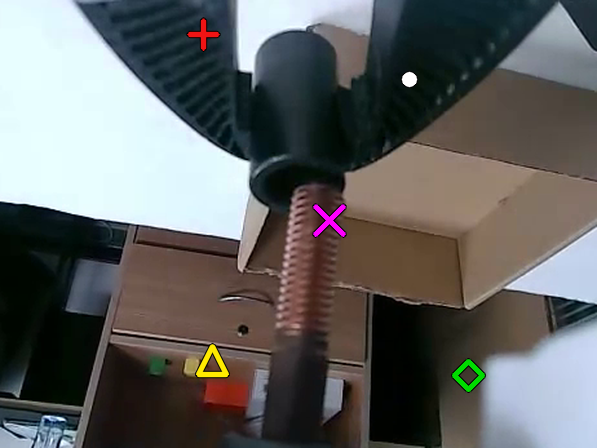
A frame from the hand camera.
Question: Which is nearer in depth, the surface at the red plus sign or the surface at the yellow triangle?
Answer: The surface at the red plus sign.

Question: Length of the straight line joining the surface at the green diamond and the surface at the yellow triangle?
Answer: 660 mm.

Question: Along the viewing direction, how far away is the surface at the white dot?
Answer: 102 mm.

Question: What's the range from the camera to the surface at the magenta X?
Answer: 112 mm.

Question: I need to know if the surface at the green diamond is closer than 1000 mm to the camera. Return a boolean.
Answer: False

